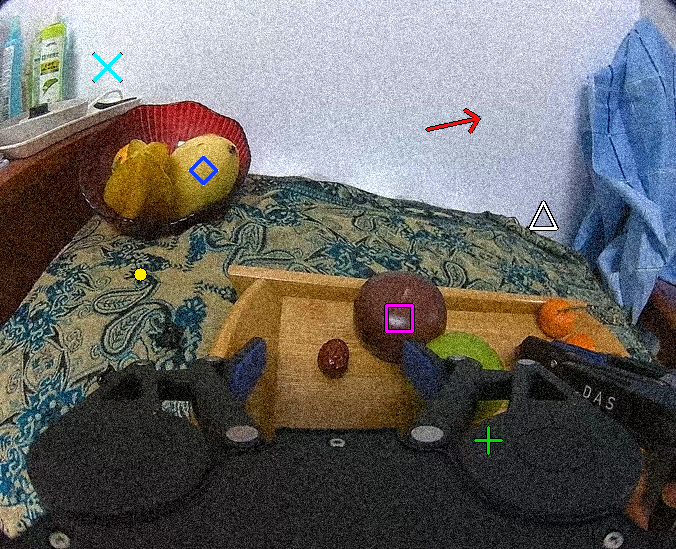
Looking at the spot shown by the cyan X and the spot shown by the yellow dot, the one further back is the spot shown by the cyan X.
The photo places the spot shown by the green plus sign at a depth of 5.3 cm.
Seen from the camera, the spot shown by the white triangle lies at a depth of 62.0 cm.
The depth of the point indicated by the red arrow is 49.9 cm.
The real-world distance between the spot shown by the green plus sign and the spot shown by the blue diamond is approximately 31.4 cm.
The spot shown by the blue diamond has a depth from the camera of 28.6 cm.
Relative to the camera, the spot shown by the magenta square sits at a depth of 18.8 cm.
